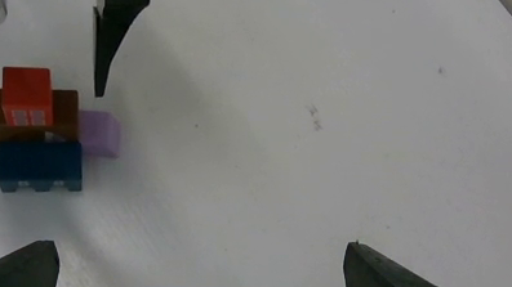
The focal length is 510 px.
Q1. Check whether the red cube at (27, 86) measures more than 13 mm from side to side. Yes or no?
A1. yes

Q2. For the log: distance between the purple block at (98, 125) and the blue block at (27, 164), in mm?
A2. around 61 mm

Q3. Which is at a greater distance from the camera, the purple block at (98, 125) or the red cube at (27, 86)?
A3. the purple block

Q4. Depth estimate for the blue block at (27, 164), please. In mm, please.
A4. around 365 mm

